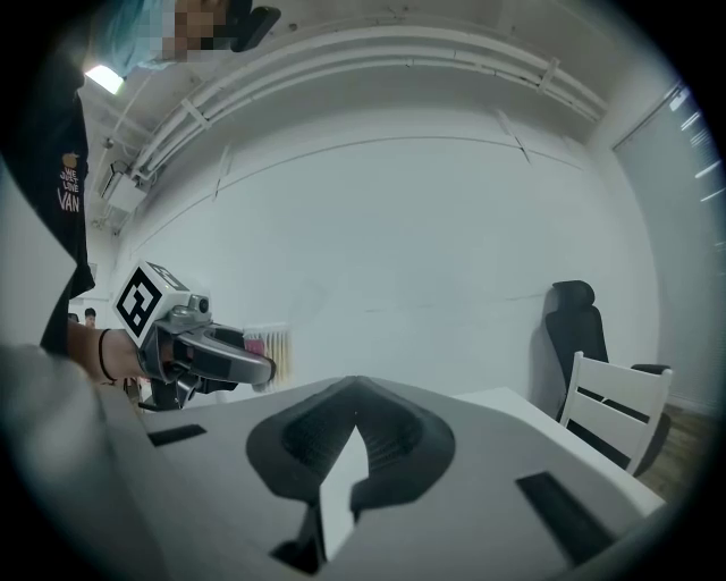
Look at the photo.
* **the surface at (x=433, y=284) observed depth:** 30.7 inches
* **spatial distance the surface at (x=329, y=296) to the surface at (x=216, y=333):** 26.6 inches
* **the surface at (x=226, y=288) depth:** 38.1 inches
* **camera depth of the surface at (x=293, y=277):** 35.1 inches
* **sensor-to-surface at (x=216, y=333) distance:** 6.8 inches
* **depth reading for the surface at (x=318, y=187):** 36.4 inches
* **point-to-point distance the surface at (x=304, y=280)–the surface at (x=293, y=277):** 2.9 inches
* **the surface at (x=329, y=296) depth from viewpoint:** 33.4 inches
